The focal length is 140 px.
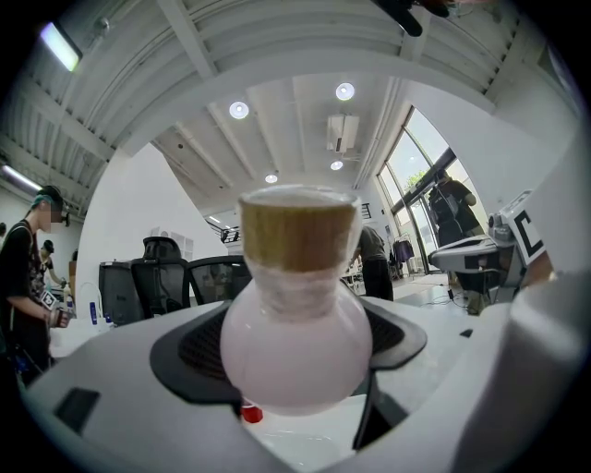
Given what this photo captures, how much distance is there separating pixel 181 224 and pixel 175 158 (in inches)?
142.37

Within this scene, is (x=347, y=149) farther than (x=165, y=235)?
Yes

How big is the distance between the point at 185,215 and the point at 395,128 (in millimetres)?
6535

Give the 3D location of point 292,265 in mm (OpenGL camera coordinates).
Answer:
(-1, -14, -60)

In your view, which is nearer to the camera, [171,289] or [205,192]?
[171,289]

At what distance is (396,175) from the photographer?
175.87 inches

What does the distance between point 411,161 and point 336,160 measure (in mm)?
3274

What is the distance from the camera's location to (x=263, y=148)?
5280 mm

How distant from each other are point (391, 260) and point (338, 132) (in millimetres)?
5133

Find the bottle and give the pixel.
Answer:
(295, 342)

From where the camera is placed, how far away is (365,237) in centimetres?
169.6

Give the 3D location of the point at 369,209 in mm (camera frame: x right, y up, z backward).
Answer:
(3667, 1198, -6160)

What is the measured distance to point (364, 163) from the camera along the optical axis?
510.4cm

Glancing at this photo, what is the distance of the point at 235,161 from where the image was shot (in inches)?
217.09

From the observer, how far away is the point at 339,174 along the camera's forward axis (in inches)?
261.45

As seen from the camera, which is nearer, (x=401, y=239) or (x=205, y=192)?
(x=401, y=239)

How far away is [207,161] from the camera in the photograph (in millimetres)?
4726

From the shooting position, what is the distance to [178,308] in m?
0.707
